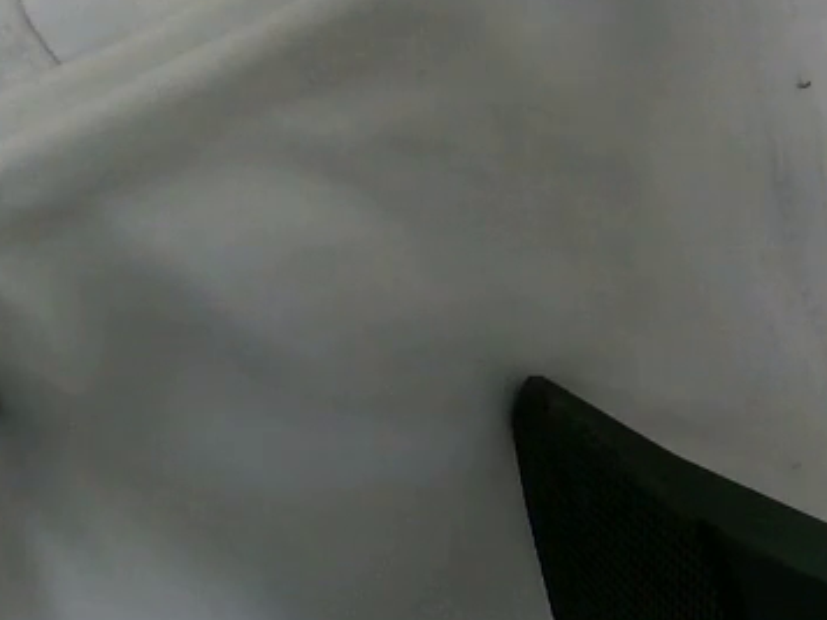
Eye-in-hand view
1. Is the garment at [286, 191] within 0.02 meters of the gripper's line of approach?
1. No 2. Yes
1
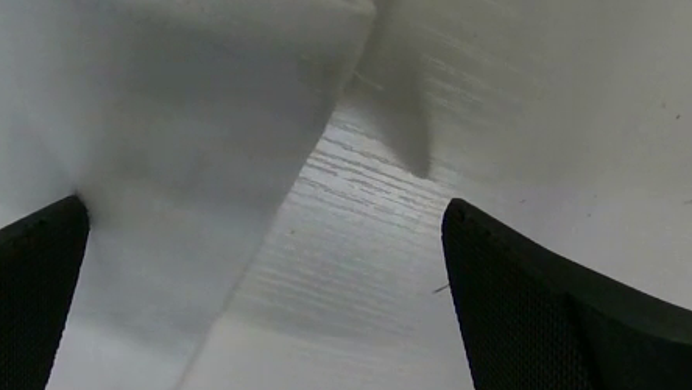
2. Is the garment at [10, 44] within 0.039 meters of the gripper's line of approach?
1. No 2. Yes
1
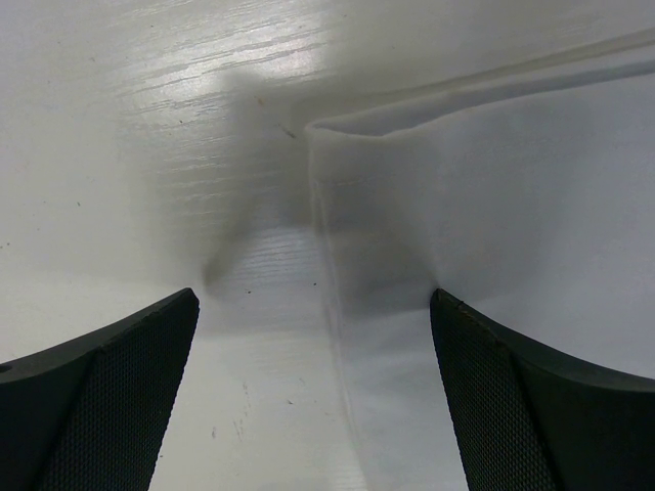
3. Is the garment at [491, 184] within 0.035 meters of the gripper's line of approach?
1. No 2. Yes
1
